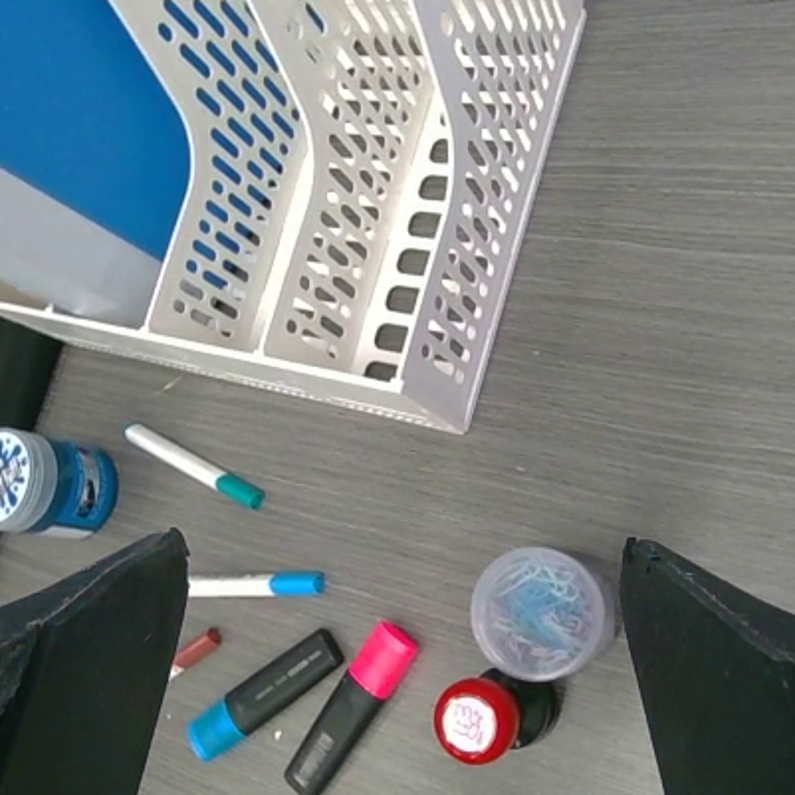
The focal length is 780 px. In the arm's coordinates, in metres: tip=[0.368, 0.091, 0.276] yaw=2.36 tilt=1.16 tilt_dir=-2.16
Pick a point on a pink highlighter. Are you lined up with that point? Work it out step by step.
Pink highlighter: pixel (389, 651)
Spot straight below the gripper: (600, 609)
Error right in the image ≈ -0.117 m
Error up in the image ≈ -0.018 m
Image right, in the arm's axes = (cos(yaw), sin(yaw)) = (cos(2.36), sin(2.36)) = (-0.710, 0.704)
Image up, in the arm's axes = (-sin(yaw), cos(yaw)) = (-0.704, -0.710)
Move = error right × image right + error up × image up = -0.117 × (-0.710, 0.704) + (-0.018) × (-0.704, -0.710) = (0.096, -0.070) m
Goal = tip + move = (0.368, 0.091) + (0.096, -0.070) = (0.464, 0.021) m
Length of the move = √(0.096² + (-0.070)²) = 0.119 m
Lined up (within 0.02 m)? 0.119 ≥ 0.02, so no
